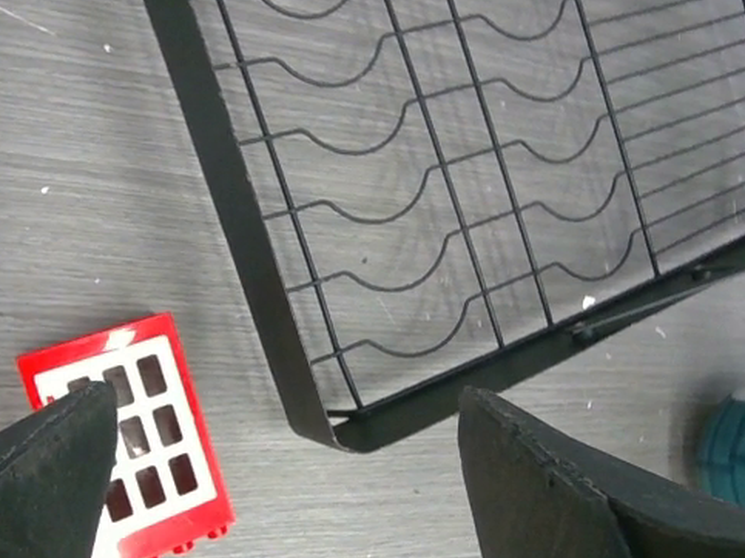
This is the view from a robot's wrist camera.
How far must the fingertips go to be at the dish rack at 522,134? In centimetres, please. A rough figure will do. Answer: 31
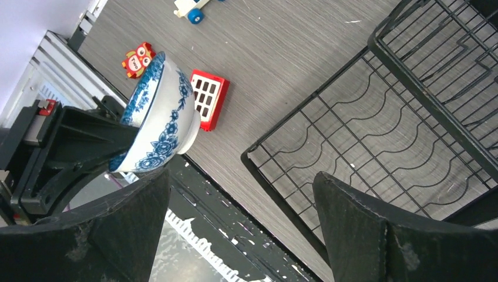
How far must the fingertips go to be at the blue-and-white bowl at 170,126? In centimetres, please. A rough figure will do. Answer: 8
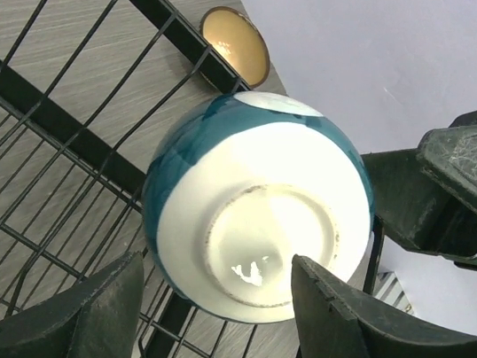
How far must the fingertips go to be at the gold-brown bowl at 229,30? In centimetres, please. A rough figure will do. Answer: 45
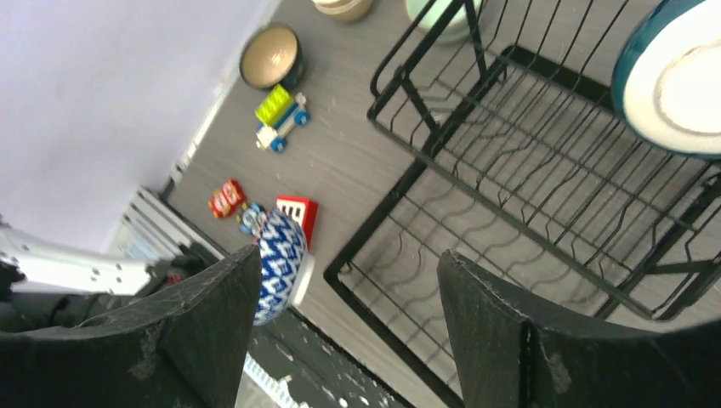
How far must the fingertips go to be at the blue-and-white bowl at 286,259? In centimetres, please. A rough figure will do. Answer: 18
